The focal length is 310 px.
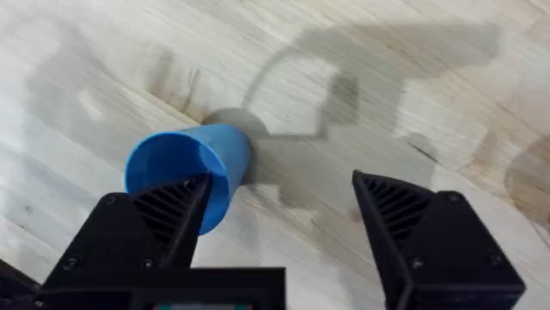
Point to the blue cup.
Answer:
[191,172]

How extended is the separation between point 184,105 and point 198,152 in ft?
0.159

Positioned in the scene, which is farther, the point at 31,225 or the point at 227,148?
the point at 31,225

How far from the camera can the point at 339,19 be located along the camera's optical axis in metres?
0.269

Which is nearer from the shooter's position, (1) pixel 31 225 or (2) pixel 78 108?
(2) pixel 78 108

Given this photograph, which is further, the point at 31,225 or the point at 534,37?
the point at 31,225

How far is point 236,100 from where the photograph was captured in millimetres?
300

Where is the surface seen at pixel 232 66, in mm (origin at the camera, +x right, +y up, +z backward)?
(-43, 78, -293)

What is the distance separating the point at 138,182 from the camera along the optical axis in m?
0.231

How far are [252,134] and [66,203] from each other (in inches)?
9.31

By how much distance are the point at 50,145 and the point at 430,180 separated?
0.396 metres

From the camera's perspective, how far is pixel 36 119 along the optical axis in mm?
339

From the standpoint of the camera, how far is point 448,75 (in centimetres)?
26.6

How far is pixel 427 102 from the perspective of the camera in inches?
10.76

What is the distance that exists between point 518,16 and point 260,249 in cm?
30.8

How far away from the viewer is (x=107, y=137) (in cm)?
33.1

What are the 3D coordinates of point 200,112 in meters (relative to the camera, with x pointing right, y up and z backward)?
(-0.076, 0.037, -0.308)

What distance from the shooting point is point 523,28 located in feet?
0.819
